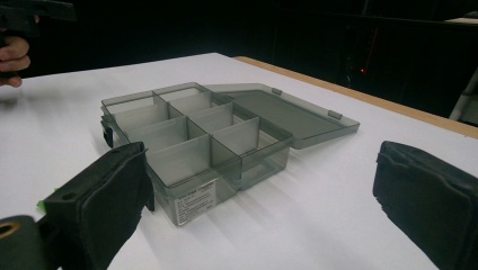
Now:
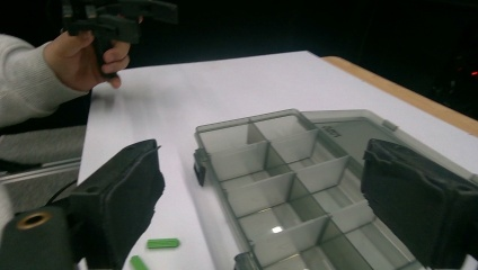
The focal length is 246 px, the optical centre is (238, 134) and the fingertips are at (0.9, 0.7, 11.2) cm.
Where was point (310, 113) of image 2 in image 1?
[211, 86]
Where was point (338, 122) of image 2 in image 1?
[237, 92]
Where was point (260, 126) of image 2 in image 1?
[165, 98]
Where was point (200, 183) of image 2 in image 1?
[109, 144]
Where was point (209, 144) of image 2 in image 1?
[116, 113]
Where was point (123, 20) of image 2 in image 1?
[11, 8]
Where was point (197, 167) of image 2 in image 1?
[105, 131]
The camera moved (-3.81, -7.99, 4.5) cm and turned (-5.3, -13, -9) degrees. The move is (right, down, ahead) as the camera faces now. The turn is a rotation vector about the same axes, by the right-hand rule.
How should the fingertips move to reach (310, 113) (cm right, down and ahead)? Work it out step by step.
In image 1: (211, 86)
Lens distortion: small
With the camera's turn undone = (211, 86) rotated by (5.3, 13, 9) degrees = (277, 62)
Shift in y = 62 - 113 = -51 px
Pixels from centre = 62 - 134 = -72 px
Depth = (focal length * move down - pixels from centre * move ahead) / shift = (246 * (-7.99) - (-72) * 4.5) / (-51) = (-1965.54 - (-324)) / (-51) = -1641.54 / (-51) = 32.2 cm
Right of the camera = (x - centre x) * depth / focal length = (310 - 238) * 32.2 / 246 = 9.4 cm
Down from the camera = (y - centre y) * depth / focal length = (113 - 134) * 32.2 / 246 = -2.7 cm
From the fingertips = (right, down, depth) - fingertips = (9.4, -2.7, 32.2) - (0.9, 0.7, 11.2) = (8.5, -3.4, 21.0) cm
Between the fingers? no
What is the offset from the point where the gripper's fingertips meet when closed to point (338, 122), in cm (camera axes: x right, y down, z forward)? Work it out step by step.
In image 1: (237, 92)
Lens distortion: small
With the camera's turn undone = (237, 92) rotated by (5.3, 13, 9) degrees = (303, 71)
Shift in y = 71 - 122 = -51 px
Pixels from centre = 71 - 134 = -63 px
Depth = (focal length * move down - pixels from centre * move ahead) / shift = (246 * (-7.99) - (-63) * 4.5) / (-51) = (-1965.54 - (-283.5)) / (-51) = -1682.04 / (-51) = 33.0 cm
Right of the camera ≈ 13.6 cm
Down from the camera ≈ -1.7 cm
From the fingertips = (right, down, depth) - fingertips = (13.6, -1.7, 33.0) - (0.9, 0.7, 11.2) = (12.7, -2.4, 21.8) cm
Between the fingers? no
